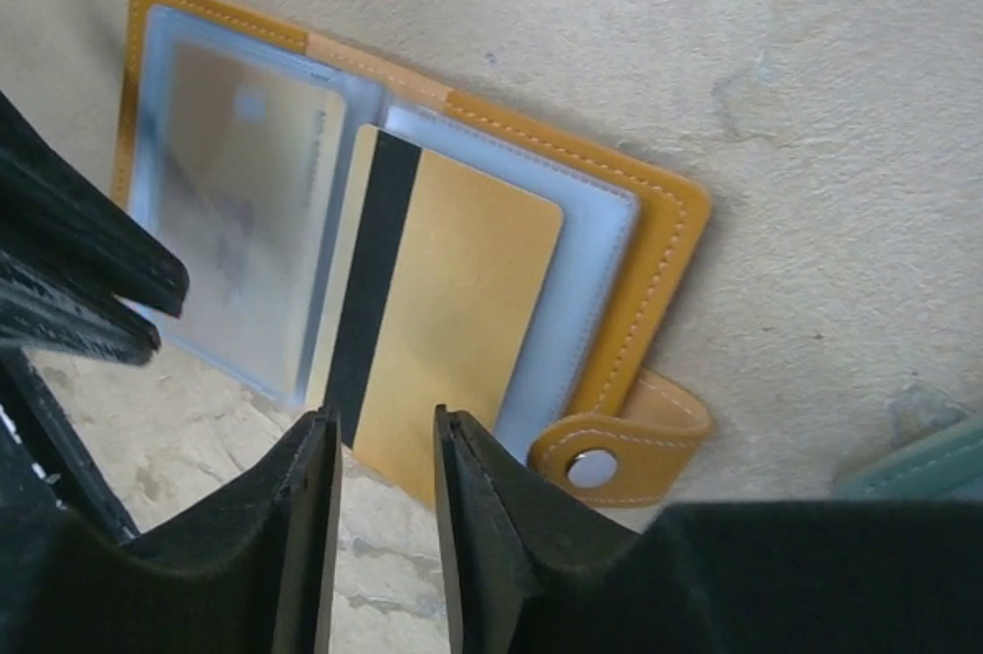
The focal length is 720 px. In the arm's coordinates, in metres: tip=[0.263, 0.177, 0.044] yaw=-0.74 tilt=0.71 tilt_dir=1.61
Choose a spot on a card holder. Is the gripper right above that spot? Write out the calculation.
Card holder: pixel (610, 451)
Spot straight below the gripper: (447, 391)
Gap right in the image: about 0.043 m
Gap up in the image: about 0.004 m
Image right, in the arm's axes = (cos(yaw), sin(yaw)) = (cos(-0.74), sin(-0.74)) = (0.738, -0.674)
Image up, in the arm's axes = (-sin(yaw), cos(yaw)) = (0.674, 0.738)
Move = gap right * image right + gap up * image up = 0.043 * (0.738, -0.674) + 0.004 * (0.674, 0.738) = (0.034, -0.026) m
New position = tip + move = (0.263, 0.177) + (0.034, -0.026) = (0.297, 0.151) m
Length of the move = sqrt(0.034^2 + (-0.026)^2) = 0.043 m
Lined up (within 0.02 m)? 0.043 >= 0.02, so no
